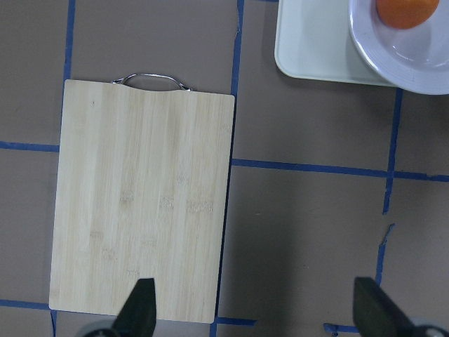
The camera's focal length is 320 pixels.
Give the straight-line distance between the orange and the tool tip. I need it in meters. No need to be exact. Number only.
0.40
